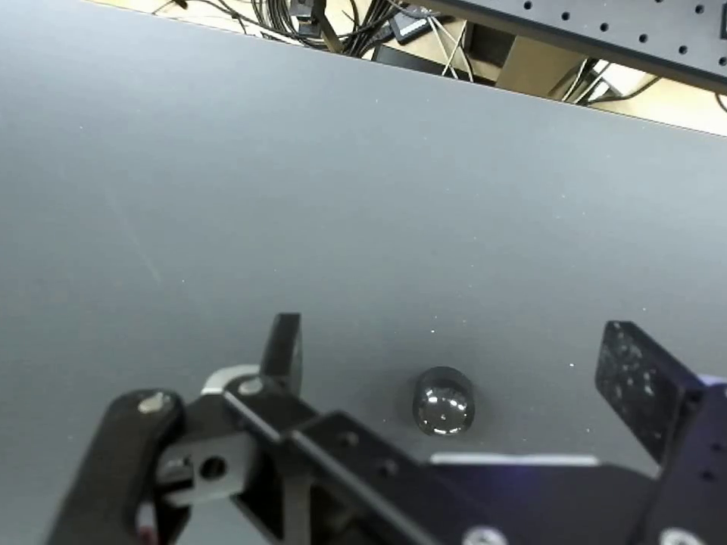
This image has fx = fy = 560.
Estimate how far from the lens the dark table at <89, 189> is. -> 0.522 metres
depth of the spot at <443, 403> -> 0.457 metres
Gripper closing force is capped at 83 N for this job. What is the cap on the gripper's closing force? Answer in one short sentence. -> The closing force is capped at 83 N.
From where this photo was taken, how far away is the point at <248, 203>? -> 0.504 metres
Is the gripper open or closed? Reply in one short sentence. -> The gripper is open.
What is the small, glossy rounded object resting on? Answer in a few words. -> On the grey tabletop.
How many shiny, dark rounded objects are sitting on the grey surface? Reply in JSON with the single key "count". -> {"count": 1}
